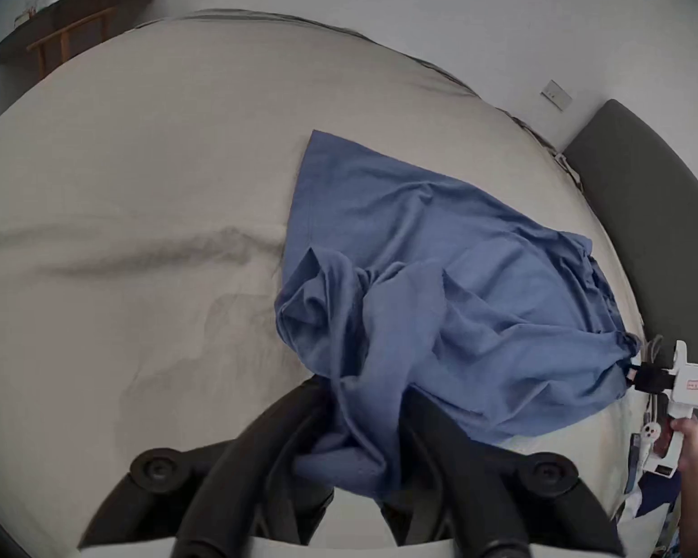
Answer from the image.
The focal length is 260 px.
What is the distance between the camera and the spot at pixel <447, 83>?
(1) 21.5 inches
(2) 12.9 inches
(1)
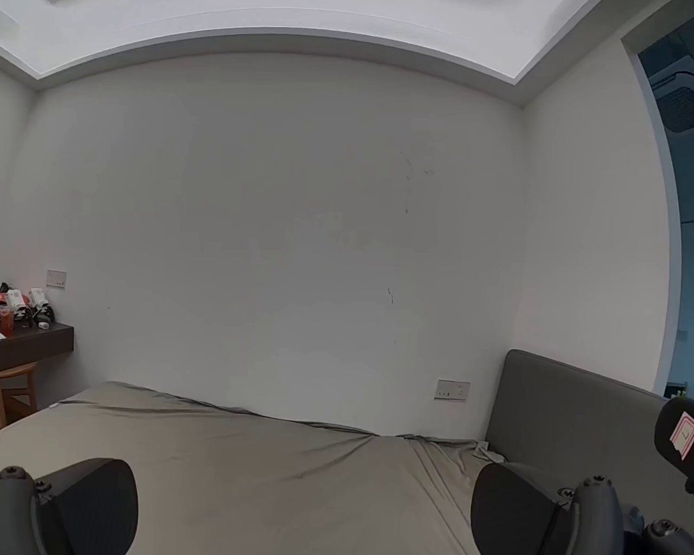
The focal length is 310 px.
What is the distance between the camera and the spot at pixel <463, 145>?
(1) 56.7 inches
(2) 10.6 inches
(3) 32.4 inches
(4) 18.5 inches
(1)
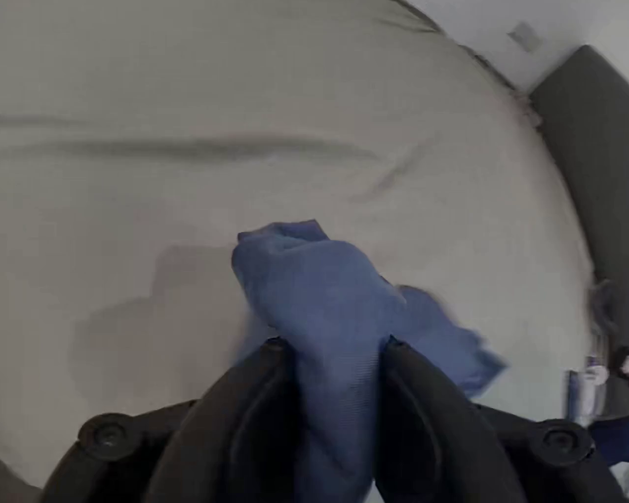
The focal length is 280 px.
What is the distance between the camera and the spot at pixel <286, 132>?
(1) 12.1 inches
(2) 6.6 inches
(1)
